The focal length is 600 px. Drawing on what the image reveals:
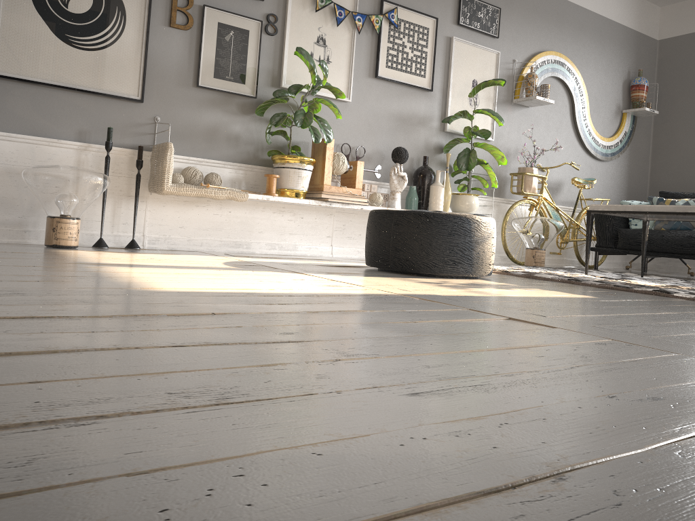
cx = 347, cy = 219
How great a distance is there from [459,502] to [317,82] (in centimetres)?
367

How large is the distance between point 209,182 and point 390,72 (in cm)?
178

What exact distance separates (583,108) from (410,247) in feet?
12.5

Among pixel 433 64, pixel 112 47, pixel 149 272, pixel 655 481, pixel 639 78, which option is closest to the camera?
pixel 655 481

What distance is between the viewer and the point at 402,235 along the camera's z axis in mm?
3119

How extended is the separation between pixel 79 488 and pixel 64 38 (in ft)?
11.3

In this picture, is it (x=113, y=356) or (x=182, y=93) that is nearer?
(x=113, y=356)

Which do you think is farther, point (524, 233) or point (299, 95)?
point (524, 233)

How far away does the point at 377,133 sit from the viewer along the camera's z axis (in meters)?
4.67

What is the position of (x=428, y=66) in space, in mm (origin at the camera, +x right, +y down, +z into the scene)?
(663, -1248, 4906)

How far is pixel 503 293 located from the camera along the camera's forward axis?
2484 millimetres

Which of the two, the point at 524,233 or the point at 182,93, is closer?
the point at 182,93

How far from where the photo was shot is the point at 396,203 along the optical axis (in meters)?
4.54

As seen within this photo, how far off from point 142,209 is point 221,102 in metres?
0.87

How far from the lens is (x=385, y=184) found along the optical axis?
15.4 feet

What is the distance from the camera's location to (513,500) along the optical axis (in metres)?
0.52

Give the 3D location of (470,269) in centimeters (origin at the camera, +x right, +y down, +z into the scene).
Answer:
(64, 26, 312)

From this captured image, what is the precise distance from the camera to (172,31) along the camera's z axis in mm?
3752

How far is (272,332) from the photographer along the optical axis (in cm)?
122

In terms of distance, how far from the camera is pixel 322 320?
141 cm

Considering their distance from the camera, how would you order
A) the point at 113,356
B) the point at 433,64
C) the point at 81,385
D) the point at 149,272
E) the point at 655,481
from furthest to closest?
the point at 433,64
the point at 149,272
the point at 113,356
the point at 81,385
the point at 655,481

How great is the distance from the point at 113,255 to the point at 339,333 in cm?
202

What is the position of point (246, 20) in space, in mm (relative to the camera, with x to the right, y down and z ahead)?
(-672, -1331, 4004)
